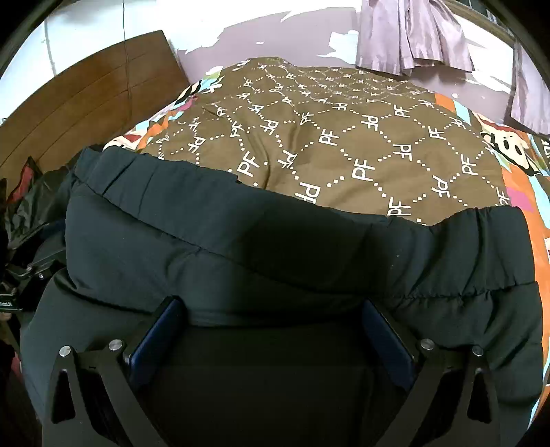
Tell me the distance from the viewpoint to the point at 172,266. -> roughly 10.9 centimetres
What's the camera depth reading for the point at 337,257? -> roughly 11.3 centimetres
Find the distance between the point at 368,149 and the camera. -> roughly 23.8 centimetres
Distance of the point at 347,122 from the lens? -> roughly 26.6 centimetres
